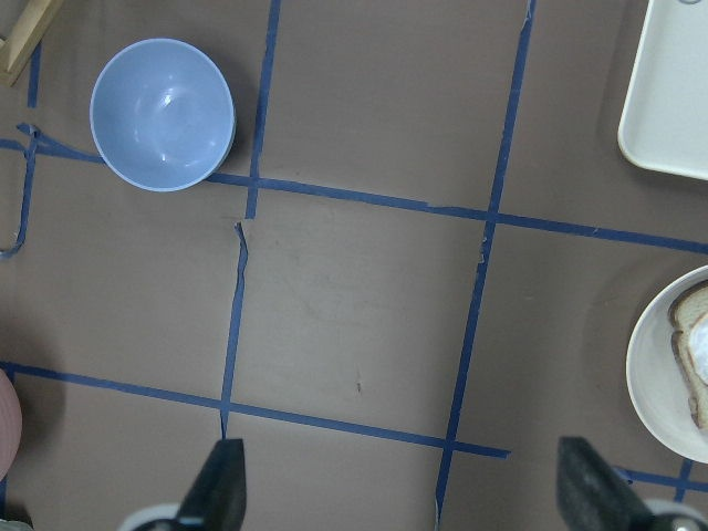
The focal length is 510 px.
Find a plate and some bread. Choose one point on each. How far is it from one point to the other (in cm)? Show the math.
Plate: at (655, 381), depth ≈ 51.0 cm
Bread: at (689, 309), depth ≈ 48.9 cm
Difference in the image plane ≈ 7.7 cm
Depth difference = 51.0 - 48.9 = 2.1 cm
Distance = sqrt(difference in the image plane^2 + depth difference^2) = sqrt(7.7^2 + 2.1^2) = 8.0 cm
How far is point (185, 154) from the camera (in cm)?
51.5
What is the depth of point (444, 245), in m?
0.516
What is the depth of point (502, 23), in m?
0.490
